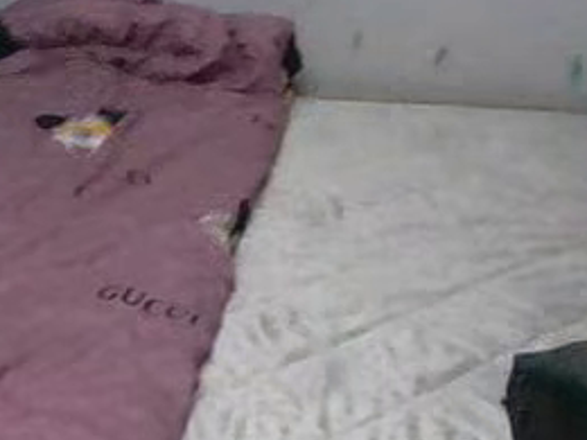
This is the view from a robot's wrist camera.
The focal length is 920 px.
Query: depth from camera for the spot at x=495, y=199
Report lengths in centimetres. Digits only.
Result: 108.9
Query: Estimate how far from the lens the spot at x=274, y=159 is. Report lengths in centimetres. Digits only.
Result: 112.9
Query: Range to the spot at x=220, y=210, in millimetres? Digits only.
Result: 943
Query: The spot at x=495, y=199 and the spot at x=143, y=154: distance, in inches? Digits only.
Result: 15.8
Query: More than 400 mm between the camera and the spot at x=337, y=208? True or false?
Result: True
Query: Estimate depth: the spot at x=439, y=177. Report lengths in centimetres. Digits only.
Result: 113.9
